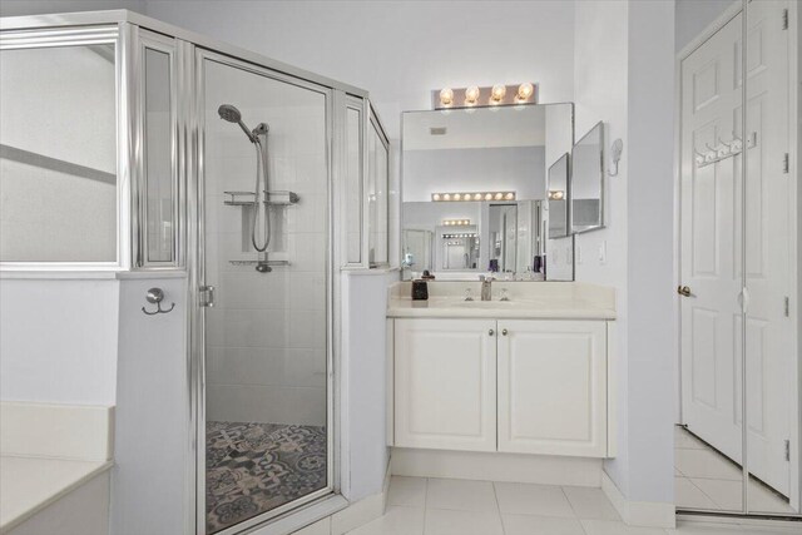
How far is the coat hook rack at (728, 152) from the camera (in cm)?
197.3
